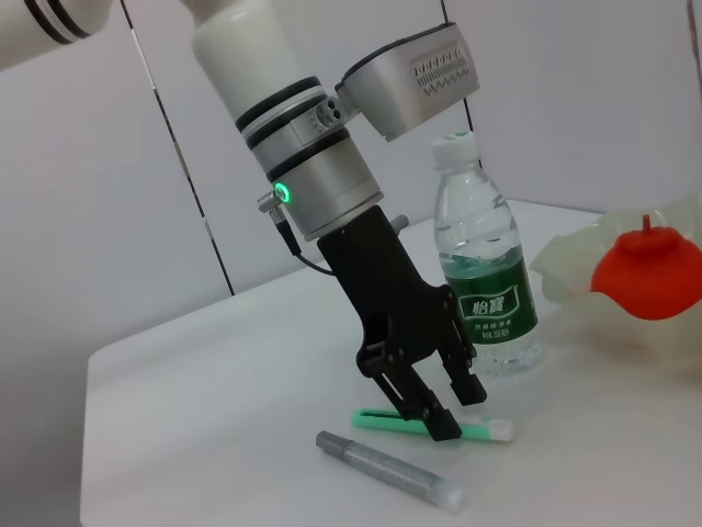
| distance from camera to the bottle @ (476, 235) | 45.9 cm. |
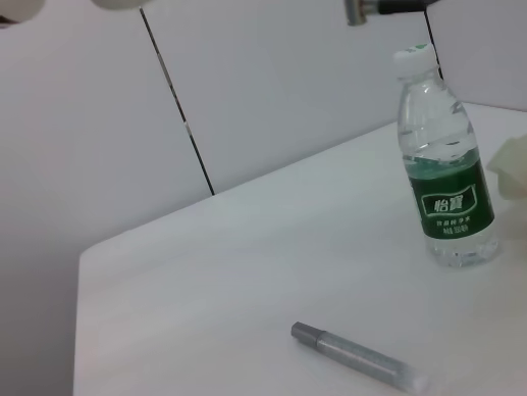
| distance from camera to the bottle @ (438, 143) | 46.4 cm. |
